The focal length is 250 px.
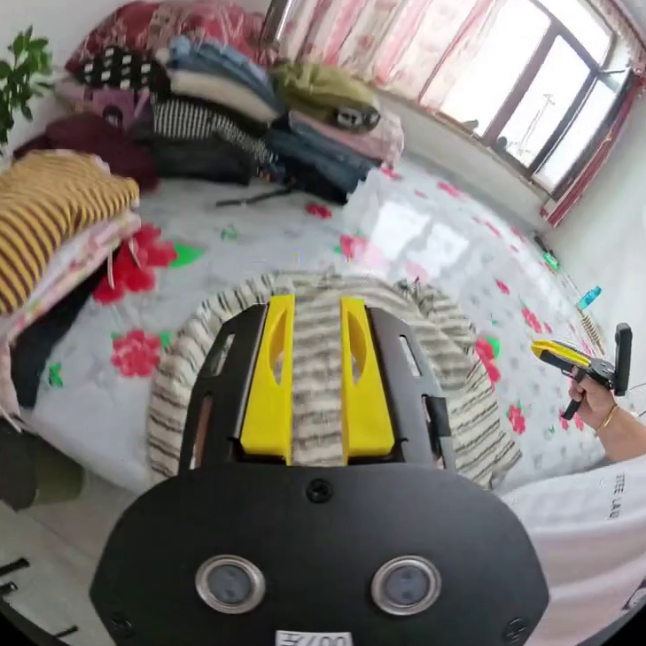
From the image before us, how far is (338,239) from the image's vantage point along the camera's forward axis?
2.241ft

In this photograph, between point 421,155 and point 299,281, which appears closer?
point 299,281

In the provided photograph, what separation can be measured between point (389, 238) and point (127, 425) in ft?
2.756

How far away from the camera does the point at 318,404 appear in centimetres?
39.8

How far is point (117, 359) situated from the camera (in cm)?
31.6

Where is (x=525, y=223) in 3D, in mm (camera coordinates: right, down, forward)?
(2120, -979, 1945)

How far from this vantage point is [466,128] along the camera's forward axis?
156.6 cm

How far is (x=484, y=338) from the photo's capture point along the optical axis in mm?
663

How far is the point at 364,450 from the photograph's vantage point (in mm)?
66

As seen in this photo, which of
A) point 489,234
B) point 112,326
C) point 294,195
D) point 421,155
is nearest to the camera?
point 112,326

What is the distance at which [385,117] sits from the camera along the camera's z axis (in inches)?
27.07

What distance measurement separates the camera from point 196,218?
542mm

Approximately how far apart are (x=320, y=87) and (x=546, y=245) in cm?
276.6

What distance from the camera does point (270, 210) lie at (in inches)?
26.01

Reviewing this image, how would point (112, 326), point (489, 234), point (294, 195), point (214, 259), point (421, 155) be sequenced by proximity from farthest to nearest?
point (421, 155)
point (489, 234)
point (294, 195)
point (214, 259)
point (112, 326)

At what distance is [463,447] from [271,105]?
984mm

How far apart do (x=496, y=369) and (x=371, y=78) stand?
7.059 ft

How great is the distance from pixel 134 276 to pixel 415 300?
24.56 inches

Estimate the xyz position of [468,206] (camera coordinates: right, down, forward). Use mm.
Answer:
(1058, -823, 1489)

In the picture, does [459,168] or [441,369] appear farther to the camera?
[459,168]

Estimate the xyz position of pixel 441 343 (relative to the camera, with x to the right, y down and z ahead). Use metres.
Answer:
(0.277, 0.051, 0.545)

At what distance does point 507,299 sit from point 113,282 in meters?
1.279

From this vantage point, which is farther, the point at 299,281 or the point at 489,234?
the point at 489,234
